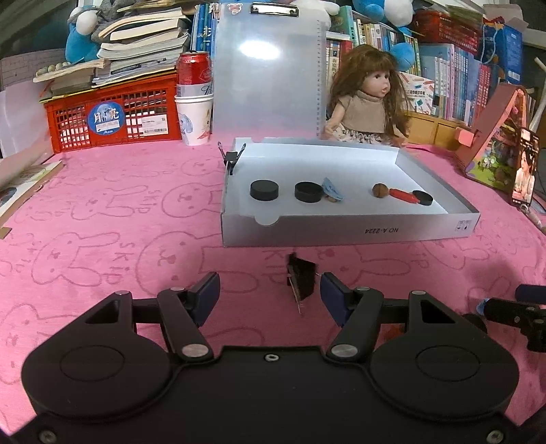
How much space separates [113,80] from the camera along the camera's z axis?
1.301 feet

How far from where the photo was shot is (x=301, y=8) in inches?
15.77

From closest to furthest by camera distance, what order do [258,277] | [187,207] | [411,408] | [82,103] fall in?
[411,408]
[258,277]
[187,207]
[82,103]

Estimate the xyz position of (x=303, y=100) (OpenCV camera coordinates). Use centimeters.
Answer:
(6.2, -22.5, 46.4)

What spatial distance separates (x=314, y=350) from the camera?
6.0cm

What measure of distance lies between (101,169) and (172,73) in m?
0.23

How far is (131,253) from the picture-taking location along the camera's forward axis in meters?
0.21

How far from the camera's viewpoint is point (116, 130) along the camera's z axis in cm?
47.8

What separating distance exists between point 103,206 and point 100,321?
0.26 m

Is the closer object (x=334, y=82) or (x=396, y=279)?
(x=396, y=279)

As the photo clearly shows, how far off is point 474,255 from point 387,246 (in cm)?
12.5

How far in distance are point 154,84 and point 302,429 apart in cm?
56.0

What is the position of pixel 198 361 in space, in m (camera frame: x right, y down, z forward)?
(-0.019, 0.037, 0.055)

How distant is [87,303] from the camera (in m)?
0.15

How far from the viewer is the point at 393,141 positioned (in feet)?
1.52

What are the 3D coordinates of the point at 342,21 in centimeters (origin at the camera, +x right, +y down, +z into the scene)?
(17.0, -46.5, 46.2)

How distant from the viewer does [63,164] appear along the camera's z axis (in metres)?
0.38

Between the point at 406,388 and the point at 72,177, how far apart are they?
19.54 inches

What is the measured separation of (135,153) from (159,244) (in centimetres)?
29.8

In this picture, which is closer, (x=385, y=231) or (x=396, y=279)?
(x=396, y=279)

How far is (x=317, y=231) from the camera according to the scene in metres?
0.22

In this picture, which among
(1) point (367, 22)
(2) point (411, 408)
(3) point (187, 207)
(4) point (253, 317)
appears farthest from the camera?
(1) point (367, 22)

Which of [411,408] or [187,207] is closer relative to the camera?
[411,408]
